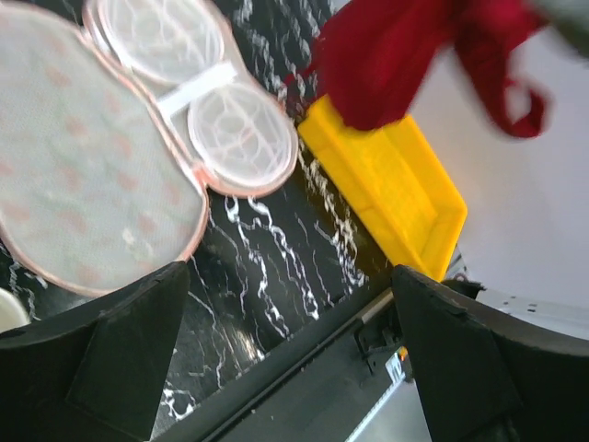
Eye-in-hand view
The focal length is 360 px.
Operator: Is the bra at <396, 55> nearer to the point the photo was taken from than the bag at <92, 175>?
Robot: yes
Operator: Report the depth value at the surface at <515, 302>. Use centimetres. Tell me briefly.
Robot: The depth is 46.4 cm.
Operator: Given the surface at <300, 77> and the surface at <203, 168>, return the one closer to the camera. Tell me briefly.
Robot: The nearer one is the surface at <203, 168>.
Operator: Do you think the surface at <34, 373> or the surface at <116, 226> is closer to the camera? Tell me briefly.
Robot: It's the surface at <34, 373>.
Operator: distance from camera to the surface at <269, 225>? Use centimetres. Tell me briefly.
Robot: Roughly 49.6 cm from the viewpoint.
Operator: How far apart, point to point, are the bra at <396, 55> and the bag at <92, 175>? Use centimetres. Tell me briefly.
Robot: About 31.1 cm apart.
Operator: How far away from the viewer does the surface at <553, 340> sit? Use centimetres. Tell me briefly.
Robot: About 7.2 cm.
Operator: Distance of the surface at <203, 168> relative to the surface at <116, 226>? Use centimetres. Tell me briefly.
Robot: I'd say 11.9 cm.
